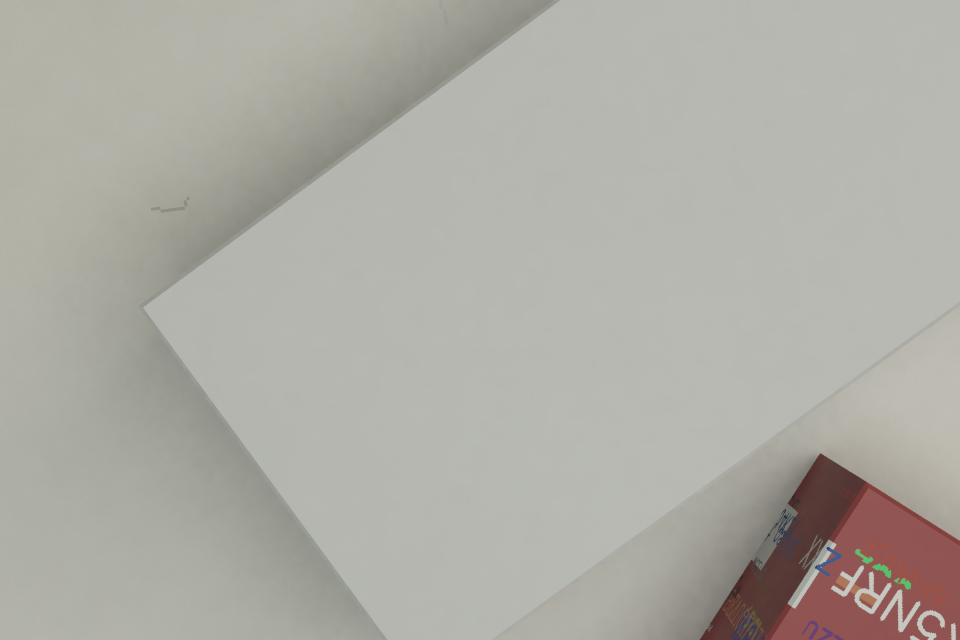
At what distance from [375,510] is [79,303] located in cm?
9.5

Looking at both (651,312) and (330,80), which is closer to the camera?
(651,312)

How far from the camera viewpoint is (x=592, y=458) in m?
0.314

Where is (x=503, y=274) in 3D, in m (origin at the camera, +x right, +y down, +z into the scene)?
(0.004, -0.008, 0.313)

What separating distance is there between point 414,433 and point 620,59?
3.06 inches

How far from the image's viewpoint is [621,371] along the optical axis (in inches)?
12.33

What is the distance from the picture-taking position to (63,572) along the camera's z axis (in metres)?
0.373

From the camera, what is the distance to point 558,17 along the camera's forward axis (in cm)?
31.1

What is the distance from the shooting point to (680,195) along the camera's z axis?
0.312 m

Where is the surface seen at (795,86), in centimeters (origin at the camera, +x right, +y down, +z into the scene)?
(5.7, -4.2, 31.1)

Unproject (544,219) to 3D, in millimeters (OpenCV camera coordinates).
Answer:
(12, -18, 312)

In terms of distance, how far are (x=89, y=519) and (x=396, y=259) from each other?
0.106 meters

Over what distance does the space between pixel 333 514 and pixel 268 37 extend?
0.365 feet

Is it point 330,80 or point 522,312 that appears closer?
point 522,312

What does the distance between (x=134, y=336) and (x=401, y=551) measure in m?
0.091

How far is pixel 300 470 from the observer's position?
0.315 meters

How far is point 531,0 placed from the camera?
367mm

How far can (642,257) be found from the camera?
31.2cm

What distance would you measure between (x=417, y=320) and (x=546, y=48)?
5.5 centimetres

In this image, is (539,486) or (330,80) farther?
(330,80)

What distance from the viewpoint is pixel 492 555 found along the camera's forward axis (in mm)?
315
